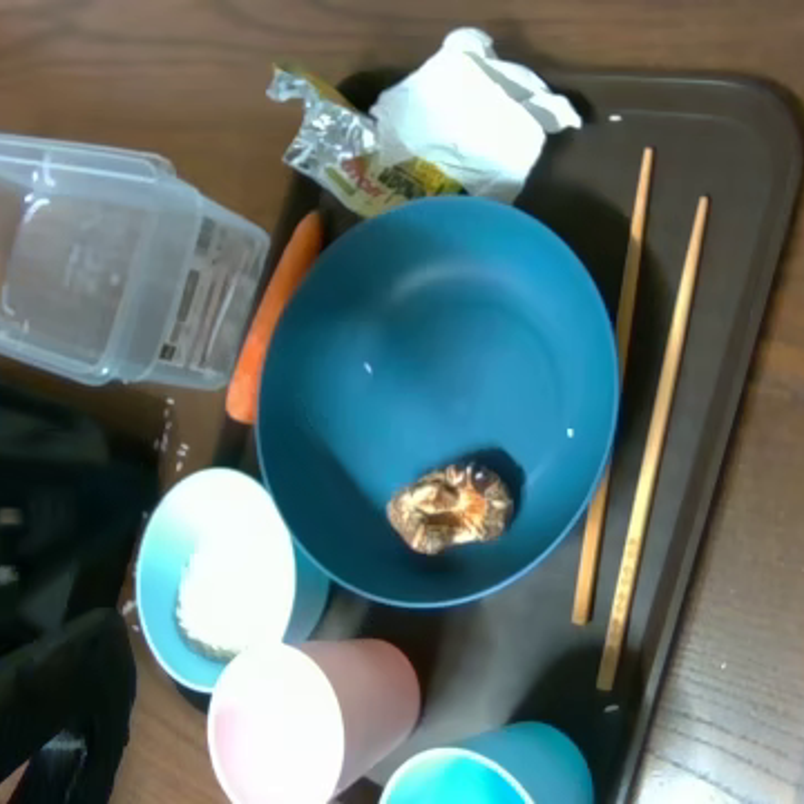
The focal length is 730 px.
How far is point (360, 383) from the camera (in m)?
0.422
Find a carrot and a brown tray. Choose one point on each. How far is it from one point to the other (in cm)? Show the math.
Carrot: pixel (237, 412), depth ≈ 43.8 cm
Brown tray: pixel (501, 651), depth ≈ 36.7 cm
Difference in the image plane ≈ 19.8 cm
Depth difference = 43.8 - 36.7 = 7.1 cm
Straight-line distance = √(difference in the image plane² + depth difference²) = √(19.8² + 7.1²) = 21.0 cm
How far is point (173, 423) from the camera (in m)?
0.497
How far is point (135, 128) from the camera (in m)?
0.568
